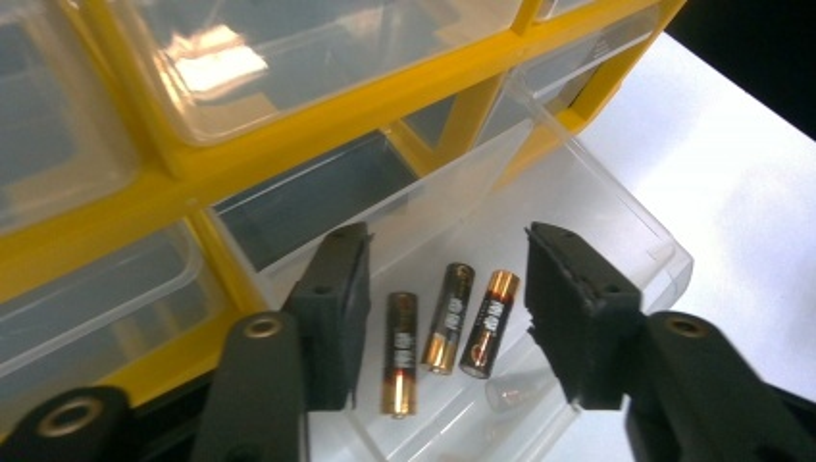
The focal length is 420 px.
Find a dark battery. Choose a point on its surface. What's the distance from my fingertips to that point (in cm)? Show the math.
Where the fingertips would meet: pixel (443, 259), depth ~ 11.4 cm
Dark battery: pixel (401, 320), depth ~ 17.7 cm
Forward = object depth - fingertip depth = 17.7 - 11.4 = 6.3 cm
Right of the fingertips ~ -1.2 cm
Down from the fingertips ~ 3.0 cm
Distance = sqrt(forward**2 + right**2 + down**2) = sqrt(6.3**2 + (-1.2)**2 + 3.0**2) = 7.1 cm
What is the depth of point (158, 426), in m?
0.062
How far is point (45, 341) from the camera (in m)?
0.095
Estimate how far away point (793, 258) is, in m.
0.291
